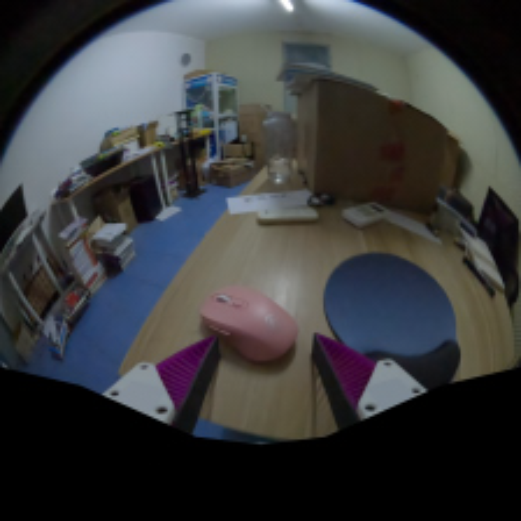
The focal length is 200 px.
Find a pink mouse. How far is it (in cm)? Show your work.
Location: (247, 322)
Edges: (230, 345), (269, 298)
Size in pixels = √((269 − 230)² + (345 − 298)²) = 61 px
Actual size ≈ 6.1 cm
Distance = focal length × actual size / size in pixels = 200 × 6.1 / 61 = 20.0 cm
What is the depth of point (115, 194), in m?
1.493
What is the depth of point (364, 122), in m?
0.339
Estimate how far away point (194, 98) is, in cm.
250.7
